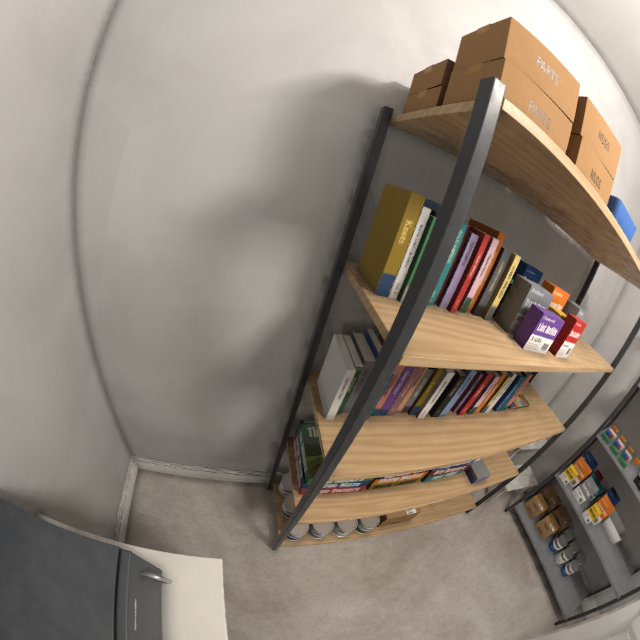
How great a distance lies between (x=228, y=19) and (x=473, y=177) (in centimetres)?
68.2

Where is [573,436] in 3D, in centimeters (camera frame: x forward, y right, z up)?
(138.1, 193.6, -89.0)

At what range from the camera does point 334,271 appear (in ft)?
2.38

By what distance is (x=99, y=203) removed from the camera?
0.55 meters

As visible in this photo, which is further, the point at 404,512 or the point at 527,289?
the point at 404,512

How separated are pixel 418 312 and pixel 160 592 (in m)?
0.79

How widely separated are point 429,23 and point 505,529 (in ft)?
8.89

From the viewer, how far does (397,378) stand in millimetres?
749

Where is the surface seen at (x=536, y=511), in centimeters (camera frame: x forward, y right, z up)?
(125.5, 157.1, -139.0)

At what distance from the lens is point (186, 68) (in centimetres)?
41.9

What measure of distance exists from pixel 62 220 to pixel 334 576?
1.83 meters

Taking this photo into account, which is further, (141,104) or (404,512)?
(404,512)

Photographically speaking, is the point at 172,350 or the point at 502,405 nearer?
the point at 172,350

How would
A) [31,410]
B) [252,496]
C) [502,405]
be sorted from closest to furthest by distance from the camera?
[31,410] → [502,405] → [252,496]

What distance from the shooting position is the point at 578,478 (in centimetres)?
104.5

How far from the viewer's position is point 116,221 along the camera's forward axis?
23.17 inches

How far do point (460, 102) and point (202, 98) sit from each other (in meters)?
0.56

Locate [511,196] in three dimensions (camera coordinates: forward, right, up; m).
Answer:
(0.726, 0.645, 0.416)

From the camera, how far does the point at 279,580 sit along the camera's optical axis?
0.94 meters

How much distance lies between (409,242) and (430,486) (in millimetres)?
1096

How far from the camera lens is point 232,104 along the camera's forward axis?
50.0 cm

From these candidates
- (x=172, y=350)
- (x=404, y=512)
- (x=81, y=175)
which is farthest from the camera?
(x=404, y=512)

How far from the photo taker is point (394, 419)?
83.7 centimetres
